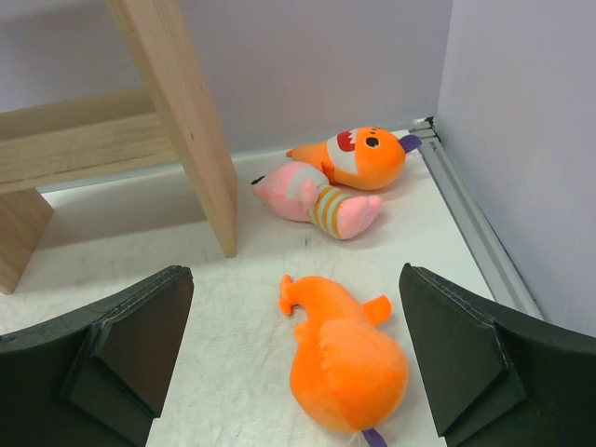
Nudging the orange fish toy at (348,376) sideways with fingers on its left side in the camera's view: toward the gripper or away from the gripper?
Away from the gripper
If depth is the z coordinate along the optical axis, pointing away from the lens, is the depth of the orange fish toy higher than that of the pink doll?
No
If the camera were focused on the orange fish toy, would switching to the pink doll mean focusing farther away?
Yes
